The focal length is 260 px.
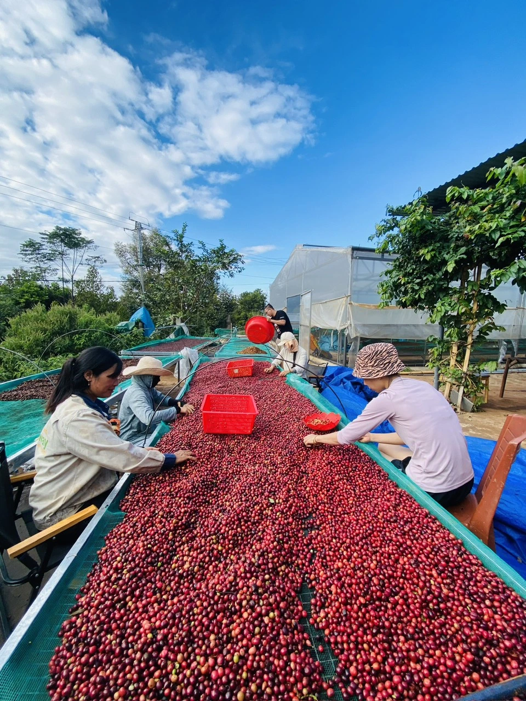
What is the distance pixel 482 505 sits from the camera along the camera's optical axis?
142 centimetres

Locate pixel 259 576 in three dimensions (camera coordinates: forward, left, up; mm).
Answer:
(1016, 12, -869)

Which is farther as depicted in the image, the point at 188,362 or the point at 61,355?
the point at 61,355

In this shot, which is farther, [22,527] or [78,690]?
[22,527]

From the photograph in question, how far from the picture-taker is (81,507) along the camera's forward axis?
148cm

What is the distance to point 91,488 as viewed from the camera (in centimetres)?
151

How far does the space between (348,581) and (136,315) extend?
11894mm

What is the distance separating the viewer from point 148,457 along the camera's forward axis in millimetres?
1524

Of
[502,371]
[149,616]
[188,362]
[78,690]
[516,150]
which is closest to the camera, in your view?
[78,690]

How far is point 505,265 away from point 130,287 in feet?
73.4

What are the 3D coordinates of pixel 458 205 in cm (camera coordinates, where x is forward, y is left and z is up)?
(383, -283, 210)

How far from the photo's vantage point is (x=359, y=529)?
1234mm

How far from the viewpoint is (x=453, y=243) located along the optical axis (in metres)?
4.00

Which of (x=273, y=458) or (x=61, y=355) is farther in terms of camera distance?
(x=61, y=355)

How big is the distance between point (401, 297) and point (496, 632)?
4766mm

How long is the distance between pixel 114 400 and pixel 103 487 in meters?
3.01

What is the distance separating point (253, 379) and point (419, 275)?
3.27 m

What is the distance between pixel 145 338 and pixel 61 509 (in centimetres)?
1065

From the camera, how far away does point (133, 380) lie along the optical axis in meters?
2.42

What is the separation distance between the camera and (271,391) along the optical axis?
11.4 feet

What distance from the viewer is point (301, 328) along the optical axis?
34.0 feet

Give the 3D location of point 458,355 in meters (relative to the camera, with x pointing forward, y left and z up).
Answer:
(4.61, -3.40, -0.08)

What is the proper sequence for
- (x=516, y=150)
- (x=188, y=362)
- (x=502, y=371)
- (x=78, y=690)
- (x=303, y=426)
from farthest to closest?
(x=502, y=371) > (x=188, y=362) > (x=516, y=150) > (x=303, y=426) > (x=78, y=690)
